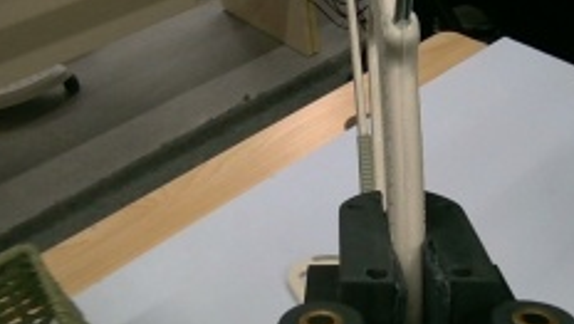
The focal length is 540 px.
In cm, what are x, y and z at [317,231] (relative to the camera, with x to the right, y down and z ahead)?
(3.0, 6.7, 50.9)

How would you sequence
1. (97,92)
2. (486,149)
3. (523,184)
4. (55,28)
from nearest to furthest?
(523,184) < (486,149) < (55,28) < (97,92)

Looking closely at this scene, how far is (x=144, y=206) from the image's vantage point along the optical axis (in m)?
0.59

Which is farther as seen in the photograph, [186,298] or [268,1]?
[268,1]

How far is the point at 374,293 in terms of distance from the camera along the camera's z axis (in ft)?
0.24

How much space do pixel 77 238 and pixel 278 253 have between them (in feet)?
0.72

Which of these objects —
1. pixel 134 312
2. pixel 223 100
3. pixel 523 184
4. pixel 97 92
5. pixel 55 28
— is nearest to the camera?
pixel 134 312

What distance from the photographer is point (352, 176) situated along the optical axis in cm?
55.9

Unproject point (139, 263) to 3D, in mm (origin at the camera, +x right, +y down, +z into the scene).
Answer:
(-137, 96, 513)

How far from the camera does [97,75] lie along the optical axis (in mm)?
2018

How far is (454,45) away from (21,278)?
0.61 metres

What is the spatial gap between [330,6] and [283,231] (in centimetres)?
154.3

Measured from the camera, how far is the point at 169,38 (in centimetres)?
216.0

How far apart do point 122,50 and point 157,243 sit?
1.73 meters

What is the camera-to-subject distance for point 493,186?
1.699 ft

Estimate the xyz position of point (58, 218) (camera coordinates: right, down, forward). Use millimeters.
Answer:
(-603, 154, 1478)

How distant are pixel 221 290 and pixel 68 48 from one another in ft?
3.82

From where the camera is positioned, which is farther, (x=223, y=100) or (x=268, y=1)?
(x=268, y=1)

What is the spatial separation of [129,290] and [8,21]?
108.6cm

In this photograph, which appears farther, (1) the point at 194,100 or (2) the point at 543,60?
(1) the point at 194,100

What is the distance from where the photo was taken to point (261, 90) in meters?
1.81

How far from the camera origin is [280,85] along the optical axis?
1.81 metres

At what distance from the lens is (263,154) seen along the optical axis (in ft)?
2.07
